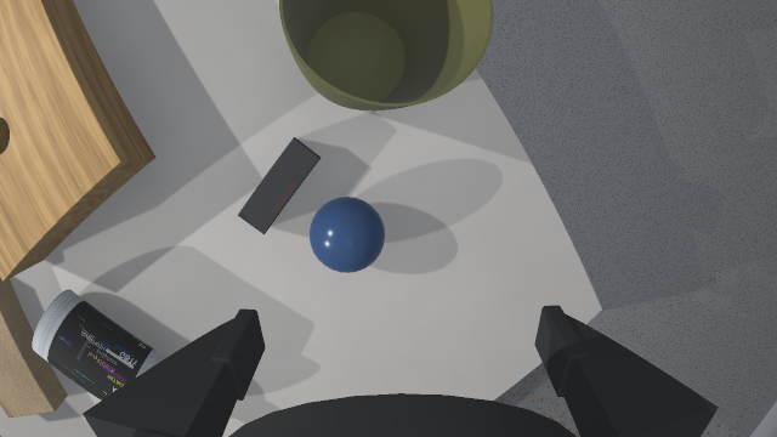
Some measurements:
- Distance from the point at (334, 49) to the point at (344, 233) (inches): 4.8
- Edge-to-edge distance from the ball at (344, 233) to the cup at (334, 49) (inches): 2.1
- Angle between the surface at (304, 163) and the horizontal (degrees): 0
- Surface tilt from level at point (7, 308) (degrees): 89
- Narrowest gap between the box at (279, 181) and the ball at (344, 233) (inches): 0.7
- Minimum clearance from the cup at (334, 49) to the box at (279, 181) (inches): 1.2
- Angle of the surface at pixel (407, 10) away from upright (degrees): 6
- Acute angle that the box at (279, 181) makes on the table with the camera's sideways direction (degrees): 51
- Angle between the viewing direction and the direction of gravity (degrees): 16
